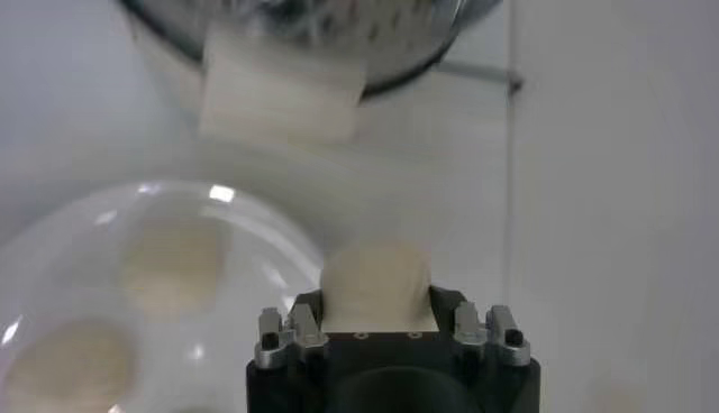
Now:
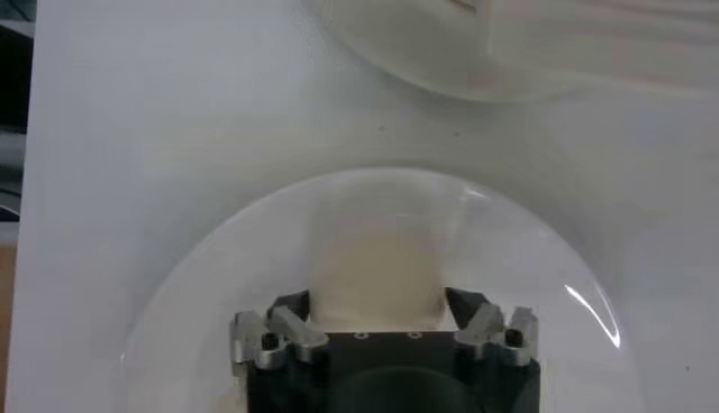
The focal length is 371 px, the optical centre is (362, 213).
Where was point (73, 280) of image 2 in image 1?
out of view
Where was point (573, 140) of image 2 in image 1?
[329, 166]
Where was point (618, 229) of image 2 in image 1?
[355, 224]
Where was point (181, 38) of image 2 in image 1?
[39, 66]
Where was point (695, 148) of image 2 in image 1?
[407, 177]
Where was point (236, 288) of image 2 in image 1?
[67, 248]
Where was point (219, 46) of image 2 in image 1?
[72, 76]
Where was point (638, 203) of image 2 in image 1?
[370, 208]
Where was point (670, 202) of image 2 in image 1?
[390, 209]
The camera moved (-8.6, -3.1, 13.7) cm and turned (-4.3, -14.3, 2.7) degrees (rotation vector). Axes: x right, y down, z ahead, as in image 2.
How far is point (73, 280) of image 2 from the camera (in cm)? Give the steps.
Match in image 1: out of view, so can't triangulate
Depth by eye ≈ 22.3 cm
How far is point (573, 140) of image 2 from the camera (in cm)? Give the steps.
Match in image 1: (329, 166)
Lens distortion: small
Without the rotation = (329, 166) rotated by (4.3, 14.3, -2.7) degrees = (419, 136)
Parallax in x = 419 - 573 = -154 px
Pixels from centre = 419 - 362 = 57 px
Depth = (focal length · move right - pixels from centre · move ahead) / parallax = (371 · (-8.6) - 57 · 13.7) / (-154) = (-3190.6 - 780.9) / (-154) = -3971.5 / (-154) = 25.8 cm
